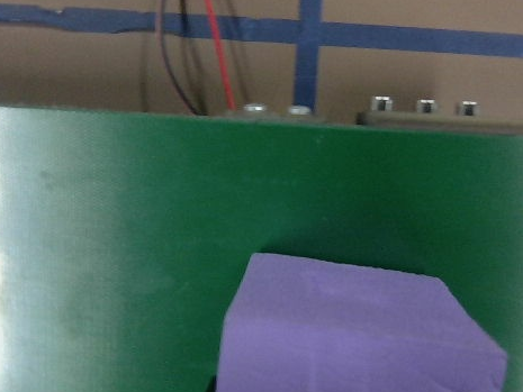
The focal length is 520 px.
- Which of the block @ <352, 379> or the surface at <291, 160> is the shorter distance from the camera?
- the block @ <352, 379>
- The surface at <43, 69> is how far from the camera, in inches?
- 9.4 inches
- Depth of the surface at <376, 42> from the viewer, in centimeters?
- 23.0 centimeters
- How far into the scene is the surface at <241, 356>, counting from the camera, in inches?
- 4.7 inches
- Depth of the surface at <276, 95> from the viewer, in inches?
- 9.2 inches
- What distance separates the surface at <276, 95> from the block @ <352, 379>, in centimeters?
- 14.6 centimeters
